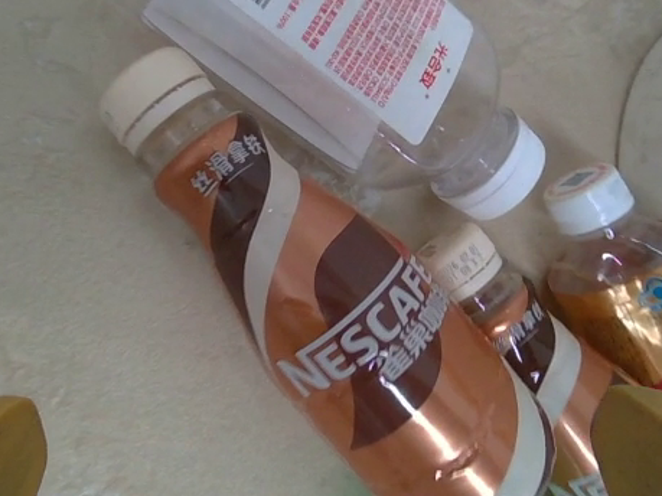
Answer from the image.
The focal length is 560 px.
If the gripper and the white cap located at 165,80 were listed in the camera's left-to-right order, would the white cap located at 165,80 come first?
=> Yes
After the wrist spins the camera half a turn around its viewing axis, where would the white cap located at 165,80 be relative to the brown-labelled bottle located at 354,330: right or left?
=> Right
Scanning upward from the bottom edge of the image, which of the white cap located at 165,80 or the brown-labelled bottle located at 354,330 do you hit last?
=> The white cap
